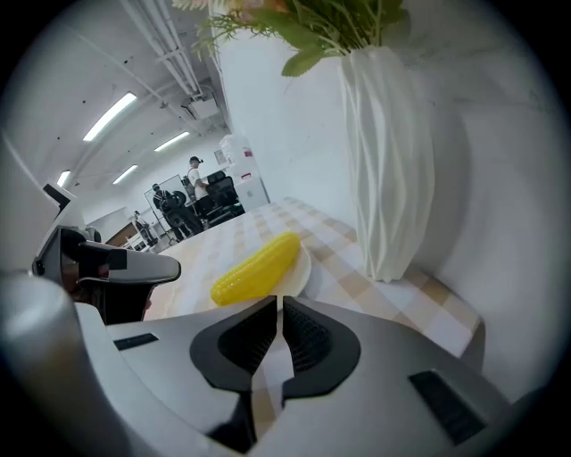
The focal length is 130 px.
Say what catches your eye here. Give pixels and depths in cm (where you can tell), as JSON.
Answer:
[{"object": "corn", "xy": [255, 267]}, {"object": "vase", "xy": [389, 161], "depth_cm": 6.6}]

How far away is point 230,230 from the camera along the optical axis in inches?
16.51

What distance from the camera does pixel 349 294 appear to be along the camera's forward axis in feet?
0.42

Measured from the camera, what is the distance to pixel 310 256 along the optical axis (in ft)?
0.66

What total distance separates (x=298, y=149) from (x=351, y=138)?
0.873 feet

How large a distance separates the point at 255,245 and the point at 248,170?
4.675 ft

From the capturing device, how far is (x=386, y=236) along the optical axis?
9.3 cm

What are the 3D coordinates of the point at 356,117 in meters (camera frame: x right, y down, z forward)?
(0.054, -0.082, 0.072)

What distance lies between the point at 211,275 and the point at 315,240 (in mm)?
211

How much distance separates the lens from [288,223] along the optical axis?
324mm

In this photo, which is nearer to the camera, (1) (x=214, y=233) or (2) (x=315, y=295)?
(2) (x=315, y=295)

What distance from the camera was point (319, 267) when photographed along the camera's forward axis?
176 mm

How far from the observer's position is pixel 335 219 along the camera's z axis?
0.892ft

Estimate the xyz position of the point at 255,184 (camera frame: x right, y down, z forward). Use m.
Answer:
(-0.317, -0.568, 1.548)

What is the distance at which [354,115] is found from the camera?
7.3cm

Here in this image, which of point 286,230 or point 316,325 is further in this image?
point 286,230

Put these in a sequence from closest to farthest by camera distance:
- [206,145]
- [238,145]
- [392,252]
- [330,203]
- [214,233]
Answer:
1. [392,252]
2. [330,203]
3. [214,233]
4. [238,145]
5. [206,145]

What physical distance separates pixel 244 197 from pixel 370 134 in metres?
1.64
